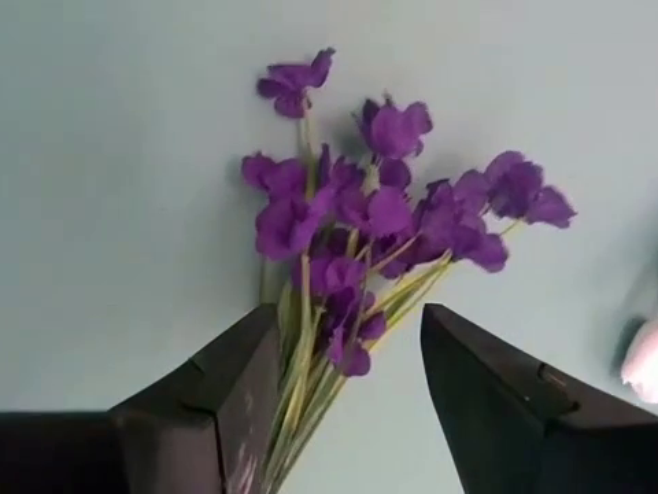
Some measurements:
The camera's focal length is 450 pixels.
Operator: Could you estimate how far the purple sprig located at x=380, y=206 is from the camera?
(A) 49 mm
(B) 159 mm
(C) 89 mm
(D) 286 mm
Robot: (B) 159 mm
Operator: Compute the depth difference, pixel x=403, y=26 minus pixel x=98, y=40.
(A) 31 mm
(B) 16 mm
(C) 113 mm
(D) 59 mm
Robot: (A) 31 mm
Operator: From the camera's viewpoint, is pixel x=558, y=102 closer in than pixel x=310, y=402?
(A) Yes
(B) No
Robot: (B) No
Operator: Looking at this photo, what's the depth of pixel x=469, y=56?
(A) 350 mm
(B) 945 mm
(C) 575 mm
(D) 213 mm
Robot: (D) 213 mm
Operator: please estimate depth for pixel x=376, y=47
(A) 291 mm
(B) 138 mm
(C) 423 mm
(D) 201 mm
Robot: (D) 201 mm
